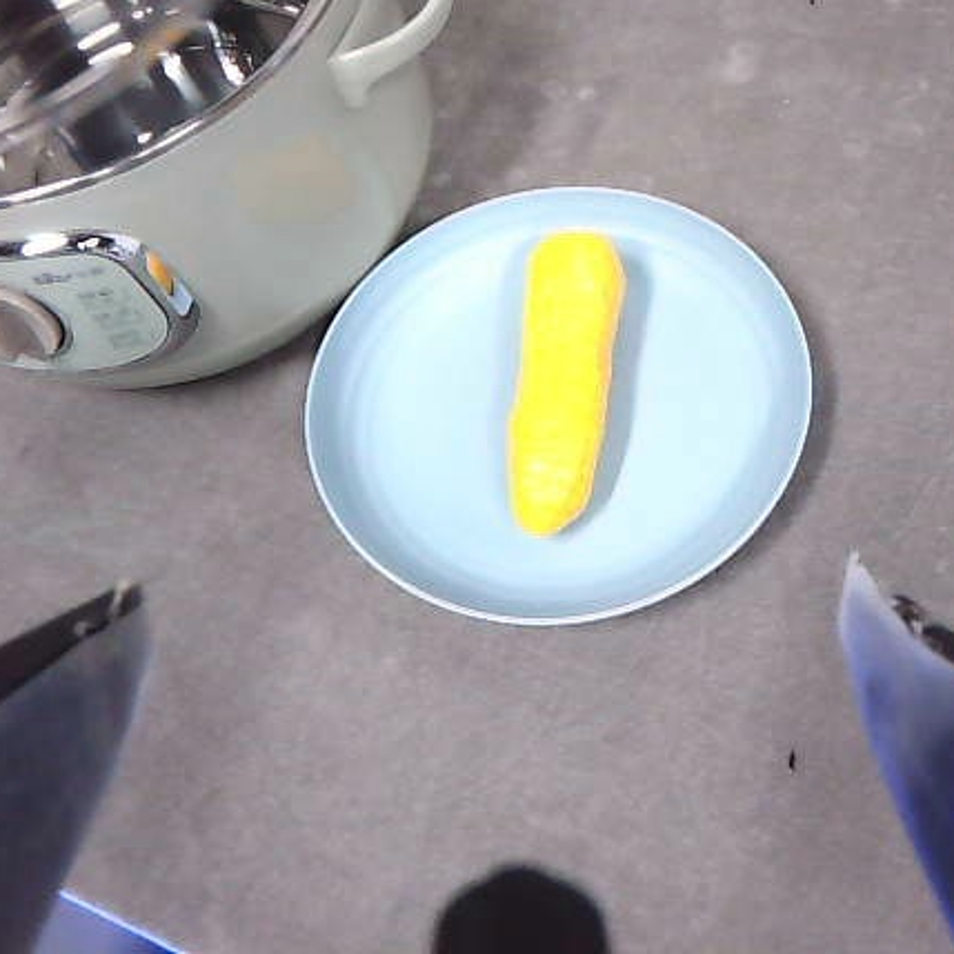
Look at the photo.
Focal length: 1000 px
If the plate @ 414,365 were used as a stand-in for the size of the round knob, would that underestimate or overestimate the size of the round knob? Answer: overestimate
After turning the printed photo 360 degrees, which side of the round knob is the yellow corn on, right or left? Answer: right
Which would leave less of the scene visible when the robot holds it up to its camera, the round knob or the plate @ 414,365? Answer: the plate
